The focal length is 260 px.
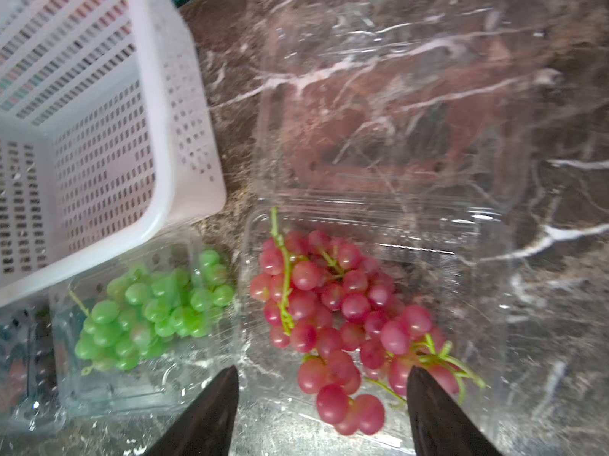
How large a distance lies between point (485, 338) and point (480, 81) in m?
0.18

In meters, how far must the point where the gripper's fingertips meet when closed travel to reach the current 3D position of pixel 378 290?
0.10

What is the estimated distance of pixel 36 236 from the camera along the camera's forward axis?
1.143 feet

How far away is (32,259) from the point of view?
339mm

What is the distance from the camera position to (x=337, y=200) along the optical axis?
0.23 metres

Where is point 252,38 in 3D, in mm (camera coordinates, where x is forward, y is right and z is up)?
(269, -52, 180)

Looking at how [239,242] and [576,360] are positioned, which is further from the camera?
[239,242]

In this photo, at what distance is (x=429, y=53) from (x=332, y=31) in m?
0.09

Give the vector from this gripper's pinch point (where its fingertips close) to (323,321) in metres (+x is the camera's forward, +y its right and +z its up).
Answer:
(0.083, 0.007, -0.008)

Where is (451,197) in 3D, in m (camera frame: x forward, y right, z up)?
(0.191, 0.113, 0.022)

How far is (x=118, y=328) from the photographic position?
9.08 inches

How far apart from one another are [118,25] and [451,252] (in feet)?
1.24

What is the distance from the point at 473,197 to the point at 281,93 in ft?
0.63

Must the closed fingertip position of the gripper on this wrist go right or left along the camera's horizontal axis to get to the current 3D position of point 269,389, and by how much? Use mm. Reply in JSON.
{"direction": "left", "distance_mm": 39}

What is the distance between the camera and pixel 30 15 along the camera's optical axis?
263mm

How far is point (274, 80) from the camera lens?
256 mm

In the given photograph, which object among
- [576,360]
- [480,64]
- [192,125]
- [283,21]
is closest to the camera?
[576,360]

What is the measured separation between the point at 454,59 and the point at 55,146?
1.614ft

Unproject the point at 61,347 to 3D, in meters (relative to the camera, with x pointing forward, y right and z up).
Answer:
(0.252, -0.228, -0.105)

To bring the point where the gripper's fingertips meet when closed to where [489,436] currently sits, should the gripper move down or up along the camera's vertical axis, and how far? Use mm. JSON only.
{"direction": "down", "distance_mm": 86}

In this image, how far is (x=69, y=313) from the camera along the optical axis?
0.825 ft

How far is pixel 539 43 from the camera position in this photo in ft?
0.57

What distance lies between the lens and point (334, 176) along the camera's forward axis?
0.746ft

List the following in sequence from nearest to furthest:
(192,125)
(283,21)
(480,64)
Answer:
(480,64)
(192,125)
(283,21)

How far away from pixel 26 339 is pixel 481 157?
43.3 cm

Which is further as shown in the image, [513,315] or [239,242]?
[239,242]
